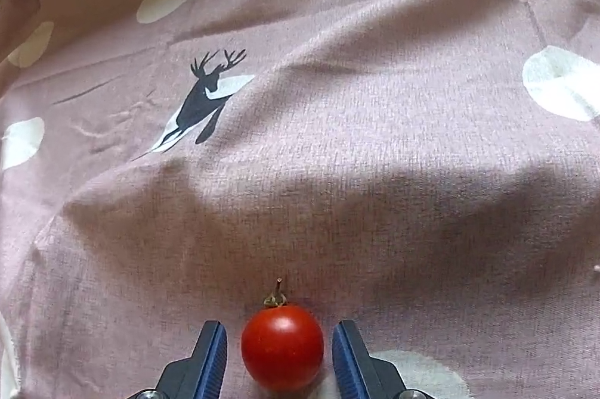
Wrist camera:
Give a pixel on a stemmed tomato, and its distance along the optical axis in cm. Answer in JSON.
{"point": [282, 348], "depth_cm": 11.0}
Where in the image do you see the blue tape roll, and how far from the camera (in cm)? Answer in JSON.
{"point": null, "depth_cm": null}
